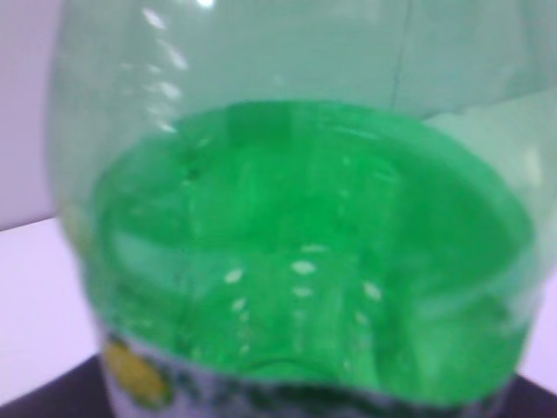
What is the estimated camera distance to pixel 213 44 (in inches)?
12.08

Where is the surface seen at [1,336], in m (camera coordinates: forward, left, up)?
(0.188, 0.122, -0.061)

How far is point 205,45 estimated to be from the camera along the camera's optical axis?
0.306 m

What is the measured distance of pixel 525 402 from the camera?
64mm

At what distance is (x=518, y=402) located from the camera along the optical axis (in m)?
0.064

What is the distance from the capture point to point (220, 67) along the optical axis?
1.023ft

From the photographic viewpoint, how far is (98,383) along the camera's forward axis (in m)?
0.070

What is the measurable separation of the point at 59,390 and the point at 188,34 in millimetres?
275

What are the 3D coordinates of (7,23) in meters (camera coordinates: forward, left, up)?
(0.239, 0.152, 0.096)

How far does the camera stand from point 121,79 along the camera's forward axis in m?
0.291

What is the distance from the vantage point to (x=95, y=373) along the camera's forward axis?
7.4 cm

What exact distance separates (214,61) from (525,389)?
28.7 cm

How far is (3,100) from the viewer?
0.825 ft

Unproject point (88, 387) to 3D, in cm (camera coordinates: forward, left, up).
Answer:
(6.9, 3.1, -3.0)
